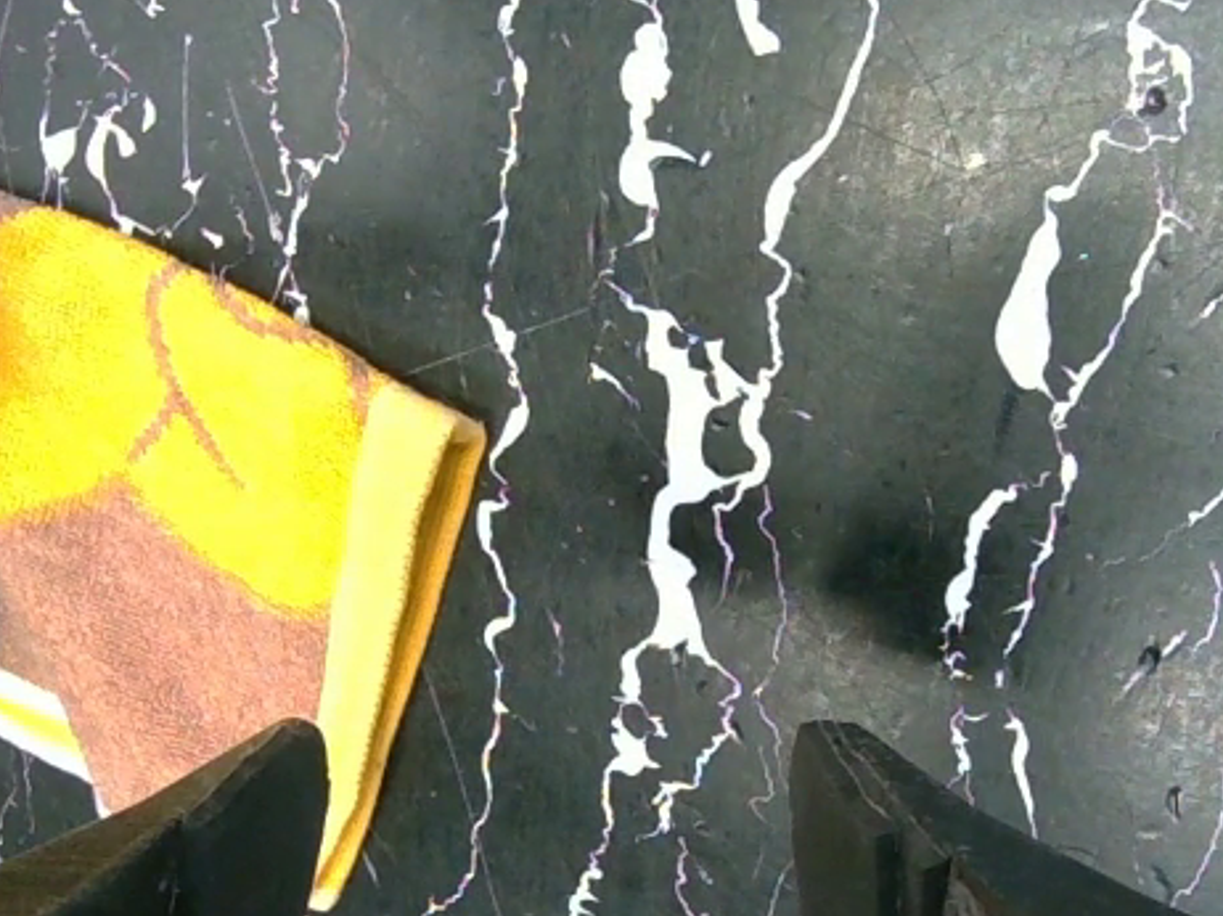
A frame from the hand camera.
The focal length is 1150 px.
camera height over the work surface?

Approximately 0.199 meters

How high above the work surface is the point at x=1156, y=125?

Approximately 0.000 meters

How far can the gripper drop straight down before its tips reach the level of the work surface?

Approximately 0.072 meters

